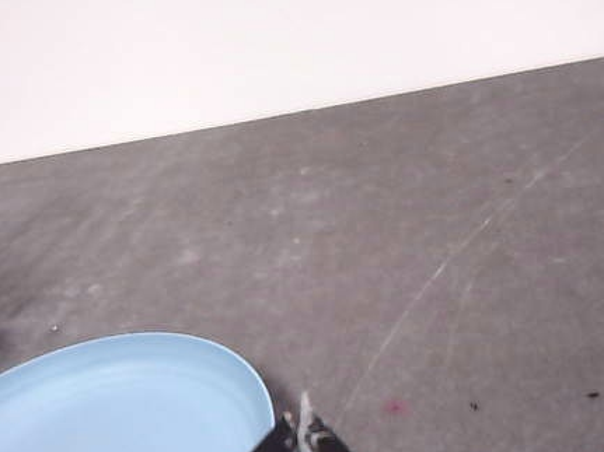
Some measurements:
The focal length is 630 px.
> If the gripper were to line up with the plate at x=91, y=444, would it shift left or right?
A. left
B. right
A
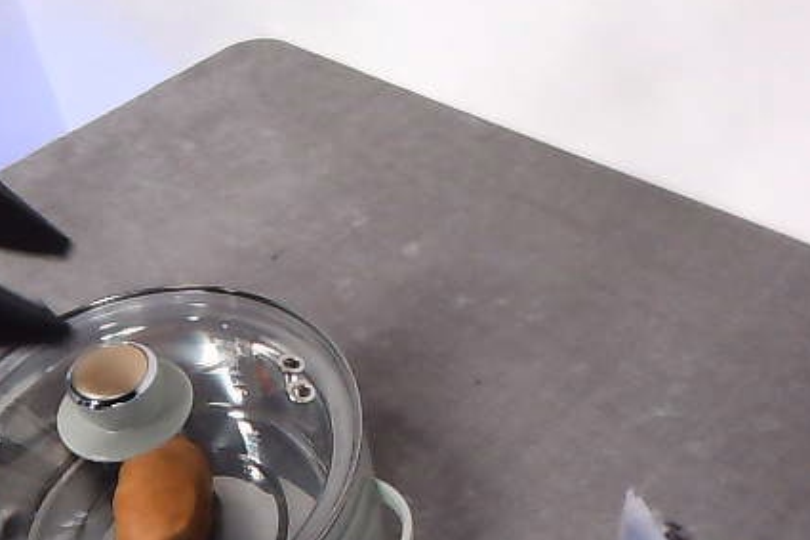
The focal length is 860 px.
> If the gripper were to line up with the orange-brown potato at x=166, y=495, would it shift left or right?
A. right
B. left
B
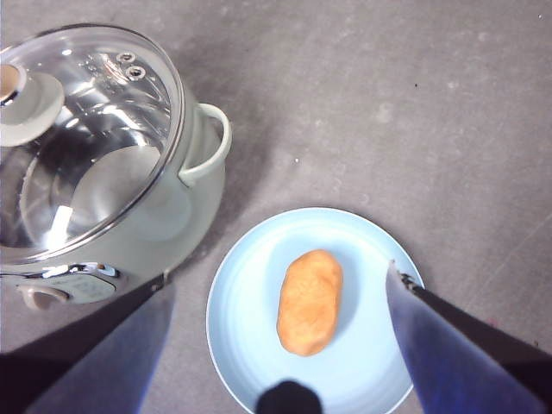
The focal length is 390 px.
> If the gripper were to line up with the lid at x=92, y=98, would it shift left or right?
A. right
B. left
B
